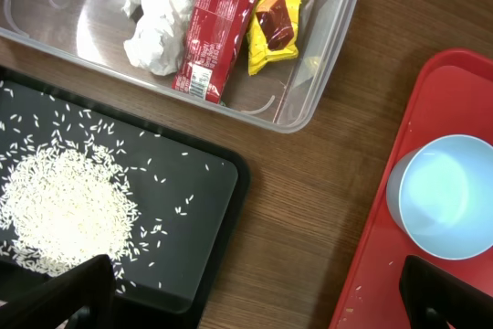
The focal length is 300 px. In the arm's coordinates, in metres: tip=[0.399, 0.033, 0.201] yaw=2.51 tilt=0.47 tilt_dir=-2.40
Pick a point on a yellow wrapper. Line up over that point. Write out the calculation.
Yellow wrapper: at (262, 55)
Spot straight below the gripper: (238, 198)
Offset right in the picture: about 0.020 m
Offset up in the picture: about 0.136 m
Picture right, in the arm's axes = (cos(yaw), sin(yaw)) = (cos(2.51), sin(2.51)) = (-0.807, 0.590)
Picture up, in the arm's axes = (-sin(yaw), cos(yaw)) = (-0.590, -0.807)
Move = offset right * picture right + offset up * picture up = 0.020 * (-0.807, 0.590) + 0.136 * (-0.590, -0.807) = (-0.096, -0.098) m
New position = tip + move = (0.399, 0.033) + (-0.096, -0.098) = (0.303, -0.065) m
Distance to move = sqrt((-0.096)^2 + (-0.098)^2) = 0.137 m
Lined up to begin with (within 0.02 m)? 0.137 >= 0.02, so no
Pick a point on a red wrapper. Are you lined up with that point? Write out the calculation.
Red wrapper: at (221, 16)
Spot straight below the gripper: (238, 198)
Offset right in the picture: about -0.018 m
Offset up in the picture: about 0.158 m
Picture right, in the arm's axes = (cos(yaw), sin(yaw)) = (cos(2.51), sin(2.51)) = (-0.807, 0.590)
Picture up, in the arm's axes = (-sin(yaw), cos(yaw)) = (-0.590, -0.807)
Move = offset right * picture right + offset up * picture up = -0.018 * (-0.807, 0.590) + 0.158 * (-0.590, -0.807) = (-0.079, -0.138) m
New position = tip + move = (0.399, 0.033) + (-0.079, -0.138) = (0.320, -0.105) m
Distance to move = sqrt((-0.079)^2 + (-0.138)^2) = 0.159 m
Lined up (within 0.02 m)? 0.159 >= 0.02, so no
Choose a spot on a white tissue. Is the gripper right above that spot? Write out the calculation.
White tissue: at (154, 48)
Spot straight below the gripper: (238, 198)
Offset right in the picture: about -0.069 m
Offset up in the picture: about 0.125 m
Picture right, in the arm's axes = (cos(yaw), sin(yaw)) = (cos(2.51), sin(2.51)) = (-0.807, 0.590)
Picture up, in the arm's axes = (-sin(yaw), cos(yaw)) = (-0.590, -0.807)
Move = offset right * picture right + offset up * picture up = -0.069 * (-0.807, 0.590) + 0.125 * (-0.590, -0.807) = (-0.018, -0.142) m
New position = tip + move = (0.399, 0.033) + (-0.018, -0.142) = (0.381, -0.109) m
Distance to move = sqrt((-0.018)^2 + (-0.142)^2) = 0.143 m
Lined up (within 0.02 m)? 0.143 >= 0.02, so no
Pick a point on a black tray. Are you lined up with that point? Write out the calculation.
Black tray: at (169, 306)
Spot straight below the gripper: (238, 198)
Offset right in the picture: about -0.069 m
Offset up in the picture: about -0.110 m
Picture right, in the arm's axes = (cos(yaw), sin(yaw)) = (cos(2.51), sin(2.51)) = (-0.807, 0.590)
Picture up, in the arm's axes = (-sin(yaw), cos(yaw)) = (-0.590, -0.807)
Move = offset right * picture right + offset up * picture up = -0.069 * (-0.807, 0.590) + (-0.110) * (-0.590, -0.807) = (0.121, 0.048) m
New position = tip + move = (0.399, 0.033) + (0.121, 0.048) = (0.520, 0.081) m
Distance to move = sqrt(0.121^2 + 0.048^2) = 0.130 m
Lined up (within 0.02 m)? 0.130 >= 0.02, so no
